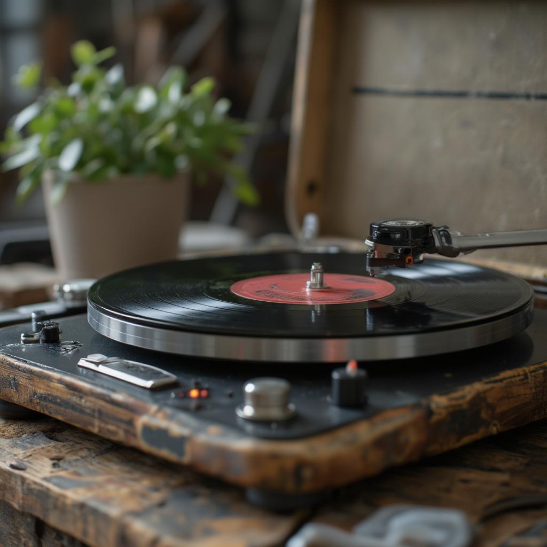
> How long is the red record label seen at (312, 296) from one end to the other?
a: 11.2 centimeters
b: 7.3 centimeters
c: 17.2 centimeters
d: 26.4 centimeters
a
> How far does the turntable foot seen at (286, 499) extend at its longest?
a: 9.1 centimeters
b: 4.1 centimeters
b
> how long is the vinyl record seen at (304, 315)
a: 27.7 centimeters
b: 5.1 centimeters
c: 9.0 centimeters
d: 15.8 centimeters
a
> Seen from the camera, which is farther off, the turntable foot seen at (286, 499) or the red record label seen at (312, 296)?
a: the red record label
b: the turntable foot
a
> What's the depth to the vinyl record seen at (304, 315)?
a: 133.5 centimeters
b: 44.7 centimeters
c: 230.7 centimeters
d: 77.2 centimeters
d
